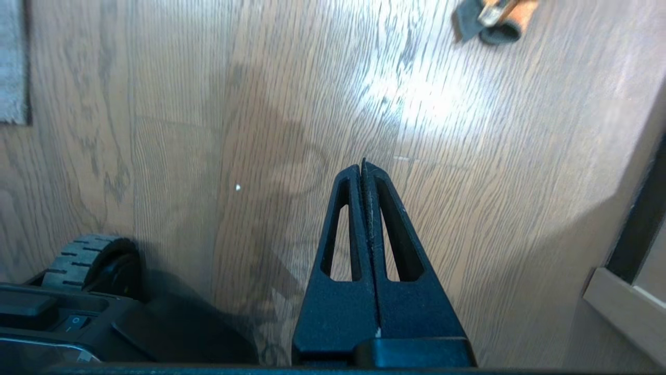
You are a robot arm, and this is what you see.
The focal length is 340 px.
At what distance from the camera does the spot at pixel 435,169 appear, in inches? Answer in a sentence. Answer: Along the camera's viewing axis, the spot at pixel 435,169 is 19.6in out.
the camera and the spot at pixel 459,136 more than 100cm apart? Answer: no
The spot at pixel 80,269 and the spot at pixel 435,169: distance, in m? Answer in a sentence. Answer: The segment joining the spot at pixel 80,269 and the spot at pixel 435,169 has a length of 0.499m.
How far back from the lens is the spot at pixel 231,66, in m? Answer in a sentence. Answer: The range from the camera to the spot at pixel 231,66 is 0.463m.
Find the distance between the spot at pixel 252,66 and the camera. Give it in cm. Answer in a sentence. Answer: The z-distance from the camera to the spot at pixel 252,66 is 46.3cm.
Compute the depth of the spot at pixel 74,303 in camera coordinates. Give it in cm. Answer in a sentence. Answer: The camera sees the spot at pixel 74,303 at a depth of 35.3cm.
